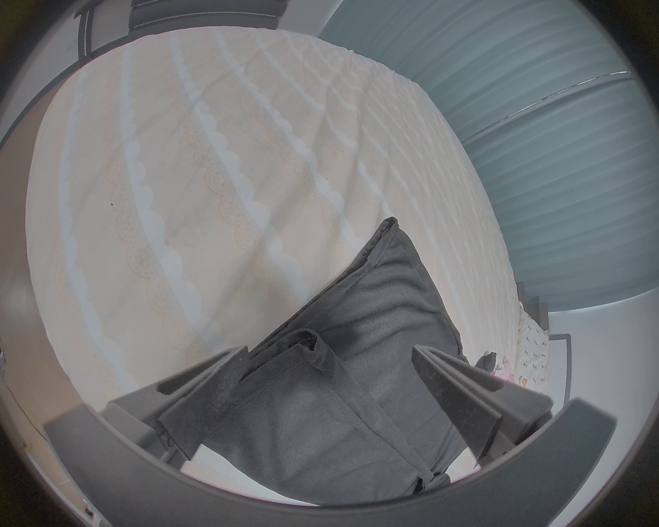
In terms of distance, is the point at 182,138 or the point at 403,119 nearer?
the point at 182,138

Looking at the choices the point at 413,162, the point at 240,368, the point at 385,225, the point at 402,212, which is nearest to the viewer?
the point at 240,368

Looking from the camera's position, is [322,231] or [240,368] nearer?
[240,368]

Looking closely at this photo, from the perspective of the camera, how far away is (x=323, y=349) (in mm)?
138

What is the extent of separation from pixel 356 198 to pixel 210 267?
0.163 meters

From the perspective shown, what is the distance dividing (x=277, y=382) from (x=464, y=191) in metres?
0.671

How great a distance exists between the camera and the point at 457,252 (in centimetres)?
32.4

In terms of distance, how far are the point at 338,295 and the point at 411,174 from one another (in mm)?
269

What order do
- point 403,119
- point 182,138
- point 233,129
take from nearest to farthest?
point 182,138, point 233,129, point 403,119

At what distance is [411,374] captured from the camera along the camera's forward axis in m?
0.189

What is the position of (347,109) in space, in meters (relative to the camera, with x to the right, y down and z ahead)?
(0.030, -0.248, 0.231)

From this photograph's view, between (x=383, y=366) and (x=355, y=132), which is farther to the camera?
(x=355, y=132)

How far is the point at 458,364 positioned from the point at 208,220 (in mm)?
177

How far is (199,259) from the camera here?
4.35 inches

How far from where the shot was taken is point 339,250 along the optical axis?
172mm

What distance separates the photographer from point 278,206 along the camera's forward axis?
0.148 metres

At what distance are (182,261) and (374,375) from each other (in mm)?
199

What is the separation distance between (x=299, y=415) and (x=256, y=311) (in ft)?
0.308

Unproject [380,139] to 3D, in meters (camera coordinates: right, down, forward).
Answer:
(0.088, -0.211, 0.258)

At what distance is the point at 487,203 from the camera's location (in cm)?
69.8

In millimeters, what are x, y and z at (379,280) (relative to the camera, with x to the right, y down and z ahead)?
(54, 18, 185)

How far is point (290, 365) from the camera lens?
4.94 inches

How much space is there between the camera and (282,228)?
147 millimetres
